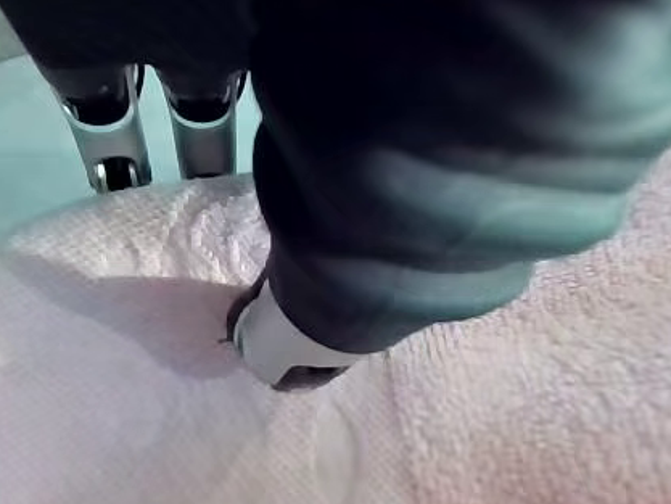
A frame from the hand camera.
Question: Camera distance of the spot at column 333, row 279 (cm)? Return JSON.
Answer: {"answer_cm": 7.0}

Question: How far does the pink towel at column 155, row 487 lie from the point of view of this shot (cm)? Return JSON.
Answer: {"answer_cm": 12.0}

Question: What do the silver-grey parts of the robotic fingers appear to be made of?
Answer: They appear to be made of metal.

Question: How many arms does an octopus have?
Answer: Eight arms

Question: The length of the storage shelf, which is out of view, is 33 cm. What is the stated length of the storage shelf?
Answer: The stated length of the storage shelf is 33 cm.

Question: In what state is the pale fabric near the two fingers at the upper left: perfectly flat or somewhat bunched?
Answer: Somewhat bunched

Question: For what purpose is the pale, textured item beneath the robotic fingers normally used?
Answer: It is normally used for drying the body, the hands or other wet things.

